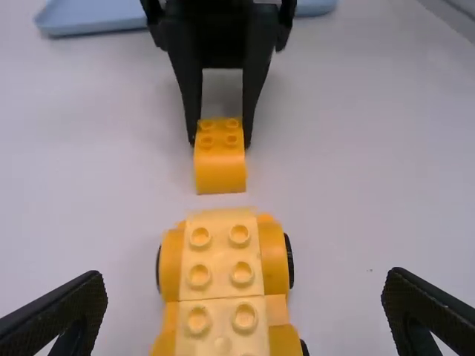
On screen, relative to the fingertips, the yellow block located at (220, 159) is higher.
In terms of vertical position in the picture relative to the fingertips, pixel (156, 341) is further down.
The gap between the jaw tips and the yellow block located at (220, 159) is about 3.8 inches.
